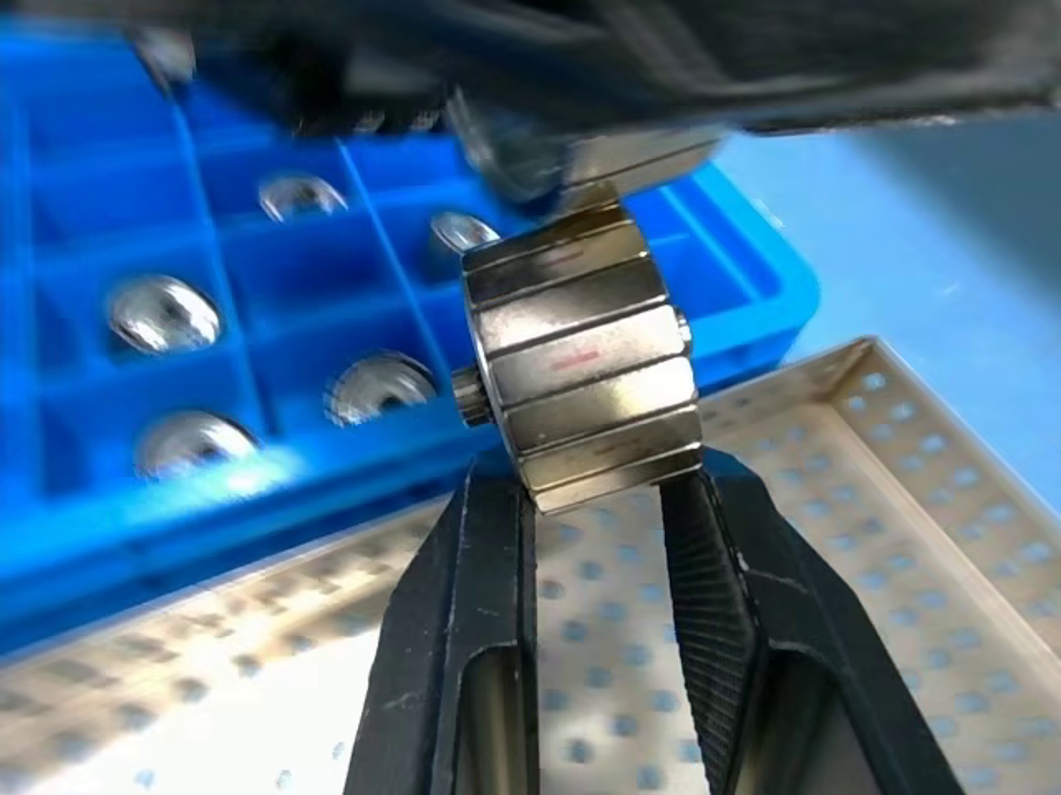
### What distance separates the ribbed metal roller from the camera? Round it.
Roughly 0.08 m.

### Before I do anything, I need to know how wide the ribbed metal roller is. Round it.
Roughly 0.03 m.

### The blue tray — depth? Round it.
Roughly 0.13 m.

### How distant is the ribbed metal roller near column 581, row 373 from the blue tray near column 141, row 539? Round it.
Roughly 0.10 m.

